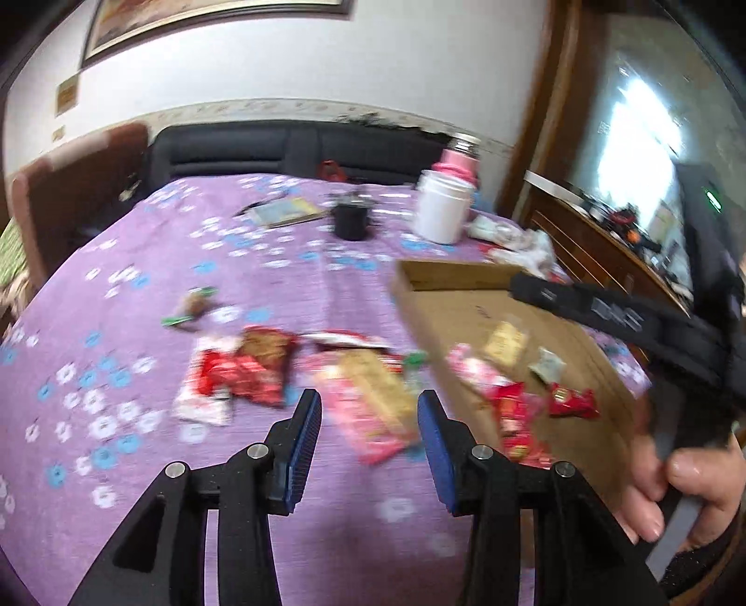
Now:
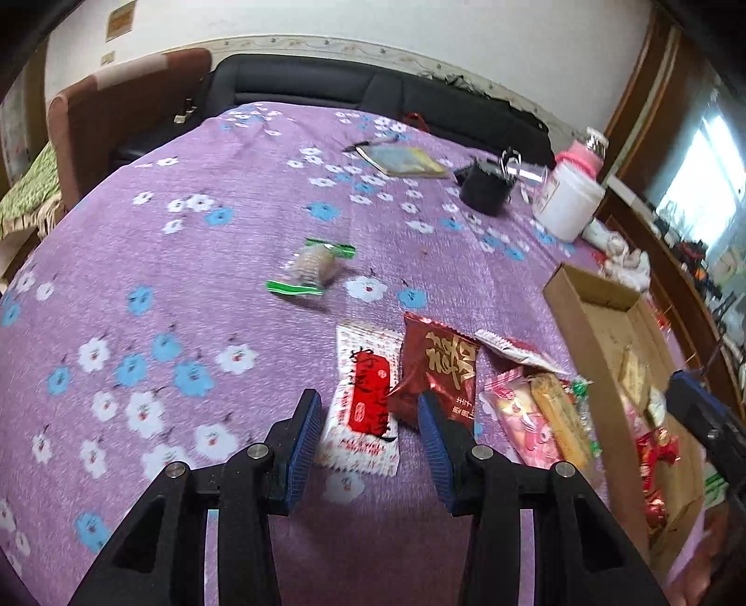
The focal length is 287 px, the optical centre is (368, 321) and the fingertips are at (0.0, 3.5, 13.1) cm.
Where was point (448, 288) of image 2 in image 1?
[290, 303]
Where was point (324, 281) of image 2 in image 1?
[195, 314]
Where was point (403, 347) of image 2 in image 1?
[239, 346]
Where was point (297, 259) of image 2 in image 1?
[179, 302]
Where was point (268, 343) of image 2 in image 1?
[160, 354]
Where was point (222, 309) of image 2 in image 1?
[138, 339]
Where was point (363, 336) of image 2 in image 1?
[211, 341]
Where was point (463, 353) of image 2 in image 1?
[274, 342]
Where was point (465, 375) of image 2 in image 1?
[272, 356]
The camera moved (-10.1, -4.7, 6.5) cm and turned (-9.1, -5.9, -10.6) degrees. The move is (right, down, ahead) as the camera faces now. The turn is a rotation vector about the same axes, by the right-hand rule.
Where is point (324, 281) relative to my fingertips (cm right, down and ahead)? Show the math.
In image 1: (195, 314)
Lens distortion: too large to triangulate
Depth by eye ≈ 17.2 cm
Right of the camera = (x - centre x) * depth / focal length = (324 - 368) * 17.2 / 287 = -2.6 cm
Down from the camera = (y - centre y) * depth / focal length = (281 - 321) * 17.2 / 287 = -2.4 cm
From the fingertips = (right, down, depth) - fingertips = (-2.6, -2.4, 17.2) - (0.0, 3.5, 13.1) = (-2.6, -5.9, 4.1) cm
Between the fingers? no
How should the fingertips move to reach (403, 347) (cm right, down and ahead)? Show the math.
In image 1: (239, 346)
Lens distortion: too large to triangulate
Depth by eye ≈ 14.6 cm
Right of the camera = (x - centre x) * depth / focal length = (403 - 368) * 14.6 / 287 = 1.8 cm
Down from the camera = (y - centre y) * depth / focal length = (347 - 321) * 14.6 / 287 = 1.3 cm
From the fingertips = (right, down, depth) - fingertips = (1.8, 1.3, 14.6) - (0.0, 3.5, 13.1) = (1.8, -2.2, 1.5) cm
Between the fingers? no
